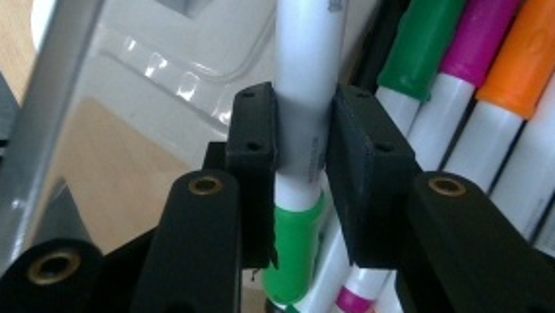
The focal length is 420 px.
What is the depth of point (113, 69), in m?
0.21
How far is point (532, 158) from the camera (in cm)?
13.1
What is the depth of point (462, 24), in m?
0.14
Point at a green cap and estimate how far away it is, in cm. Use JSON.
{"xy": [429, 18], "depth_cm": 13.9}
